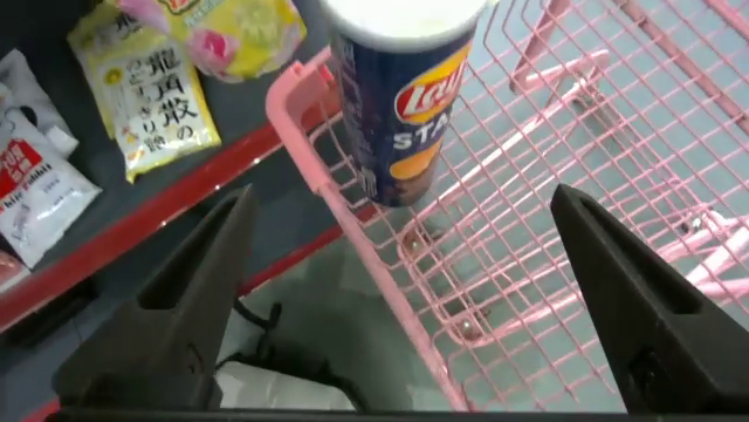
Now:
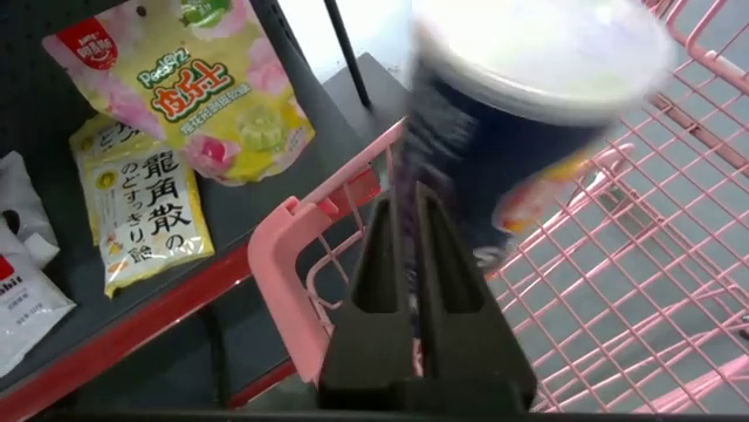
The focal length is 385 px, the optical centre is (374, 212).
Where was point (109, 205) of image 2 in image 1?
[120, 100]
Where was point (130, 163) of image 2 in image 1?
[133, 60]
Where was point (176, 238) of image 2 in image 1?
[185, 129]
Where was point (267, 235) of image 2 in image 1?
[279, 91]
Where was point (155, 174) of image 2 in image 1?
[159, 70]
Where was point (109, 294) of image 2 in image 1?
[130, 180]
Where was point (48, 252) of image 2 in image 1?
[69, 143]
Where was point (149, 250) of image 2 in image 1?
[162, 140]
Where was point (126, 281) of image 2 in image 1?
[145, 168]
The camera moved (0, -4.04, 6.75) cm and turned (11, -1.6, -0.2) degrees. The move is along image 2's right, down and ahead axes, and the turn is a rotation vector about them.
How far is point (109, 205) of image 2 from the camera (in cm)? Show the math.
Same point in image 1: (120, 100)
Lens distortion: small
With the camera's turn undone = (120, 100) rotated by (-11, 1.6, 0.2) degrees = (144, 177)
Disparity in x = 144 − 109 = 35 px
Pixels from centre = 144 − 374 = -230 px
Depth = (focal length × move right − pixels from centre × move ahead) ÷ disparity = (385 × 0 − (-230) × 6.75) ÷ 35 = (0 − (-1552.5)) ÷ 35 = 1552.5 ÷ 35 = 44.4 cm
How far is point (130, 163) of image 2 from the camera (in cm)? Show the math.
Same point in image 1: (133, 60)
Lens distortion: small
With the camera's turn undone = (133, 60) rotated by (-11, 1.6, 0.2) degrees = (160, 141)
Disparity in x = 160 − 130 = 30 px
Pixels from centre = 160 − 374 = -214 px
Depth = (focal length × move right − pixels from centre × move ahead) ÷ disparity = (385 × 0 − (-214) × 6.75) ÷ 30 = (0 − (-1444.5)) ÷ 30 = 1444.5 ÷ 30 = 48.1 cm
